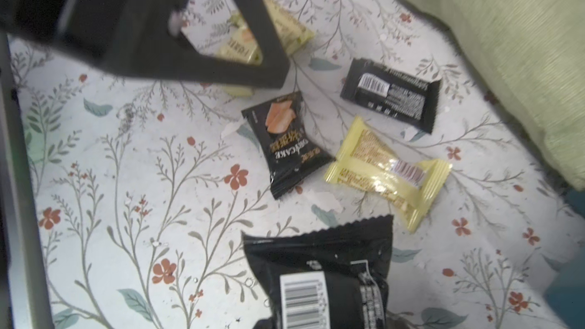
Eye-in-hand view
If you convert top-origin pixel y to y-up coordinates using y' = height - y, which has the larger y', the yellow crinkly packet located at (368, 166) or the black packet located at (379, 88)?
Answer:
the black packet
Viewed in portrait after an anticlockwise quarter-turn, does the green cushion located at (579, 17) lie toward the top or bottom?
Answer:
top
